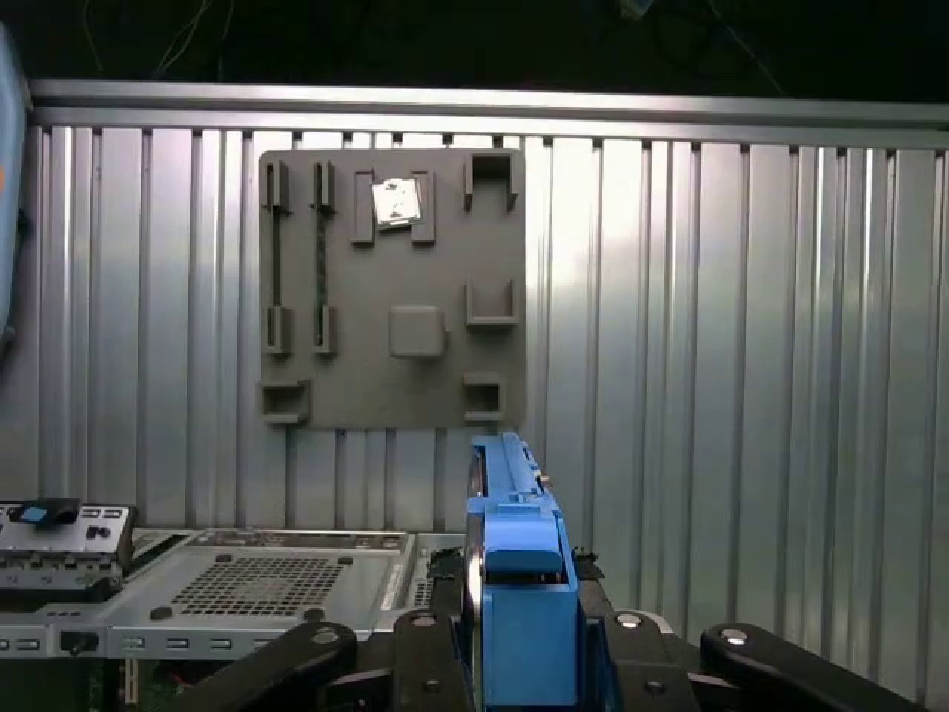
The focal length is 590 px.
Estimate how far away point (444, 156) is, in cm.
45.5
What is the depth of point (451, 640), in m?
0.10
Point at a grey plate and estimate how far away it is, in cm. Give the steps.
Pixel: (393, 284)
Endpoints: (394, 149), (394, 427)
Apparent size = 427 − 149 = 278 px
True size ≈ 21.6 cm
Distance = focal length × true size / apparent size = 590 × 21.6 / 278 = 45.8 cm
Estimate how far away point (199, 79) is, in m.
1.27
